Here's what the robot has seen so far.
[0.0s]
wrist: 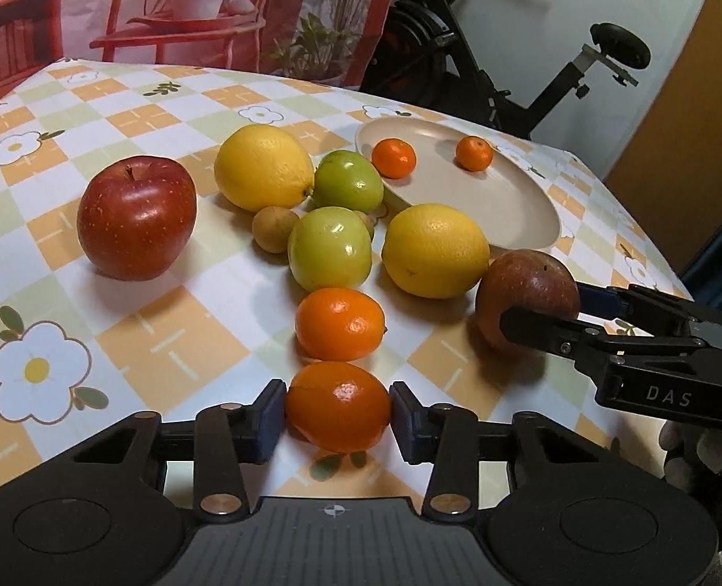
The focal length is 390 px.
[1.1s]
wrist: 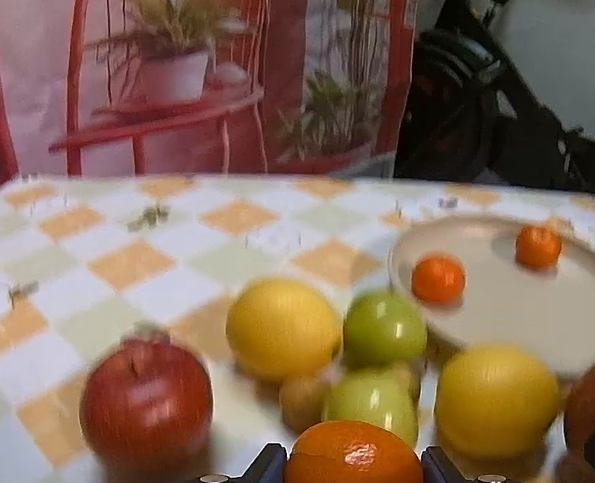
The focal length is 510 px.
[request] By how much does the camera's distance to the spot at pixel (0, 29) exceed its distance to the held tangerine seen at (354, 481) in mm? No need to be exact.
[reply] 495 mm.
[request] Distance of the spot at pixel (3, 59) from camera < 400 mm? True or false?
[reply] False.
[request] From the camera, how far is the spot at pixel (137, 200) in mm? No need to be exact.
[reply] 489 mm.
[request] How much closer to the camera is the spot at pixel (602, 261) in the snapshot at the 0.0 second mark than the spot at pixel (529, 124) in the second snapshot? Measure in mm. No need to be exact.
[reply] 889 mm.
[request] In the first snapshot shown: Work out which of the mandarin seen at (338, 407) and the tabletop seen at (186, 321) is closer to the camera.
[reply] The mandarin.
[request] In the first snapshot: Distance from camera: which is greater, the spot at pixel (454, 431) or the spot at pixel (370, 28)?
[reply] The spot at pixel (370, 28).
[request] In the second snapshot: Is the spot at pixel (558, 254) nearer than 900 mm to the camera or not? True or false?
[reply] True.
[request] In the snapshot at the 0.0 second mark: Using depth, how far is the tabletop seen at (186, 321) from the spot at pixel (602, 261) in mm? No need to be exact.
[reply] 394 mm.
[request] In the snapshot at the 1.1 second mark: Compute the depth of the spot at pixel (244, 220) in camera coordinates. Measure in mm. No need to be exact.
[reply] 452 mm.
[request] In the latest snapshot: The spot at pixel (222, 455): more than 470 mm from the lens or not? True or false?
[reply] False.
